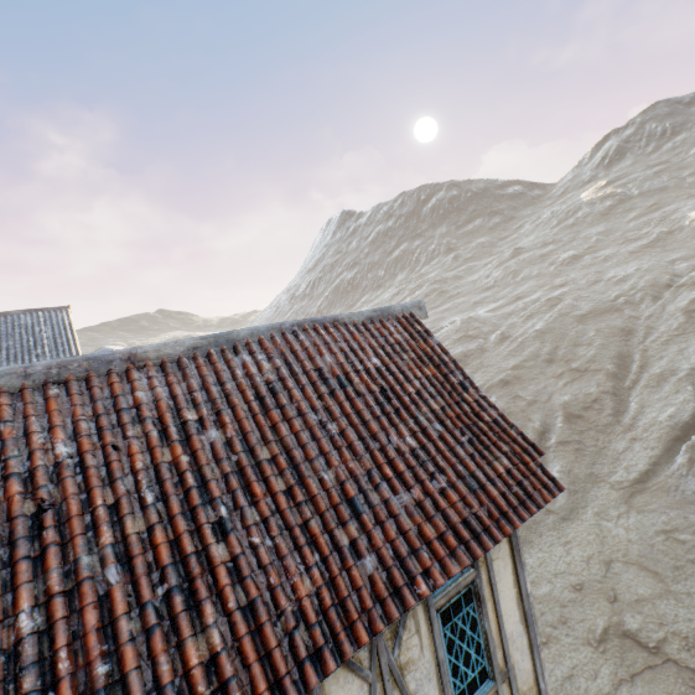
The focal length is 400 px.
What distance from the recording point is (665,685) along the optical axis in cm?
1457

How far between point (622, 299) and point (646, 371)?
12.0m

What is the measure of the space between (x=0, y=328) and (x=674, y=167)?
88065 mm

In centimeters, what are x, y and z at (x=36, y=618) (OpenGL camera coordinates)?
(-239, -208, -302)

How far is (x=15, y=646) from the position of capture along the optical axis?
288cm

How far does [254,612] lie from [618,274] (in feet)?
166

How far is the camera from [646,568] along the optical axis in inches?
719

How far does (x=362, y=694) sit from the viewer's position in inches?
161

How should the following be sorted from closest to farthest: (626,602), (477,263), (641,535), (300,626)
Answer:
(300,626)
(626,602)
(641,535)
(477,263)

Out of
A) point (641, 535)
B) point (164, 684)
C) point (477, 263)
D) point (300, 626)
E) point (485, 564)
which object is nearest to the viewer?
point (164, 684)

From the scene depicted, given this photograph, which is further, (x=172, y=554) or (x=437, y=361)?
(x=437, y=361)

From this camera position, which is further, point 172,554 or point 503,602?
point 503,602

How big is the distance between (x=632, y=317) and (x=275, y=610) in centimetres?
4044

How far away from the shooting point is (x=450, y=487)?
5.26 meters

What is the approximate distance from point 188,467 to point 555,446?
88.0ft

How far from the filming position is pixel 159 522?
12.3 feet

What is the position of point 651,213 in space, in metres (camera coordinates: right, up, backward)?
(41.78, 18.54, -56.14)

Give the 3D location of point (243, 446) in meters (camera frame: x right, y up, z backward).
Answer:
(-1.23, -1.15, -4.63)

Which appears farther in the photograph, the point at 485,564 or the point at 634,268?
the point at 634,268

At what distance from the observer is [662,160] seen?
70.9m

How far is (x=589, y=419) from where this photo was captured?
2715 cm

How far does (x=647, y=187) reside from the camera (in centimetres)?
6319

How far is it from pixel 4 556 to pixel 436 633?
4.41 meters
